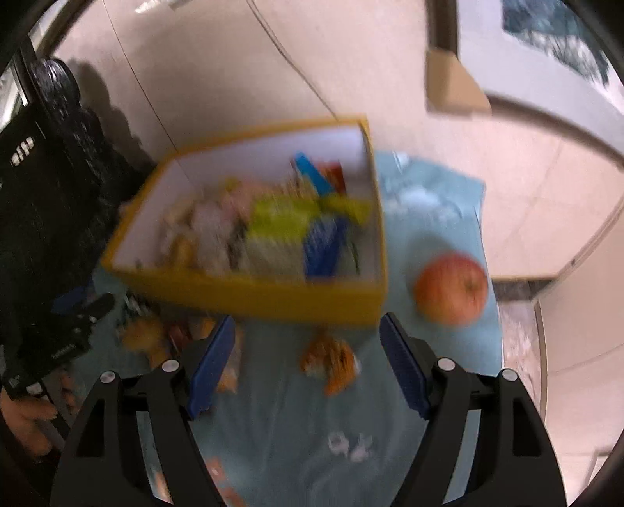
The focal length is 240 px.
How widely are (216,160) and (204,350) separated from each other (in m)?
0.345

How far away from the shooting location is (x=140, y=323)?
0.796 feet

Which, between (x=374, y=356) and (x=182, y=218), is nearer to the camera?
(x=374, y=356)

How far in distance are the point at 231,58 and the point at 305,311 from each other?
14.30 inches

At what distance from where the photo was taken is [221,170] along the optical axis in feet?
1.196

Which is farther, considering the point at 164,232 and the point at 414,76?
the point at 164,232

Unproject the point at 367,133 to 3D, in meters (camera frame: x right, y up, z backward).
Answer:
(0.067, 0.140, -0.246)

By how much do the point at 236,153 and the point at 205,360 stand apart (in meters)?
0.329

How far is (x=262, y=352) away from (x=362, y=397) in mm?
122

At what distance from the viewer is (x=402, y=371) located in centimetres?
8.2

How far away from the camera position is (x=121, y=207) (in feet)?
1.434

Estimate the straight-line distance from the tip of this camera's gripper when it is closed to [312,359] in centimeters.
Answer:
12.2

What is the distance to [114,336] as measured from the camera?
0.958 feet

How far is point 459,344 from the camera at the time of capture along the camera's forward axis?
0.213 metres

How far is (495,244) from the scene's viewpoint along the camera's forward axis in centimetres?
54.0

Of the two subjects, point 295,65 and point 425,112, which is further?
point 425,112

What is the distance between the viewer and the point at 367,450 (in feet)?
0.583

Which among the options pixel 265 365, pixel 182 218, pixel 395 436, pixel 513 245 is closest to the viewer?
pixel 395 436

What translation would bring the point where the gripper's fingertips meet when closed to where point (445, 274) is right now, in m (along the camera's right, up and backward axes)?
(0.122, 0.019, -0.063)

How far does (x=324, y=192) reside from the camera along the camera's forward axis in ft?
1.019

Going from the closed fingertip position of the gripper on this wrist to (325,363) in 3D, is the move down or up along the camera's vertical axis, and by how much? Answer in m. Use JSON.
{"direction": "down", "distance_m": 0.070}

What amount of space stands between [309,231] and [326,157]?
126mm

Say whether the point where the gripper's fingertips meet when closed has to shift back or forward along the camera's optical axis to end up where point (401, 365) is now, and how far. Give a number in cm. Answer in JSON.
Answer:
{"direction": "back", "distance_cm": 4.6}

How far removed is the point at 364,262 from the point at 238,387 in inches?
8.33

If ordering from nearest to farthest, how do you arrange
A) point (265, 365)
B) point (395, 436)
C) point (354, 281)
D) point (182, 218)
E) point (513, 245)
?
point (395, 436)
point (265, 365)
point (354, 281)
point (182, 218)
point (513, 245)

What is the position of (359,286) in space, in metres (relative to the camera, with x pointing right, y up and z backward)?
(0.032, -0.020, -0.152)

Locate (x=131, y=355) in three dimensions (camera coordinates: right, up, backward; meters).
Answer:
(-0.279, -0.156, -0.275)
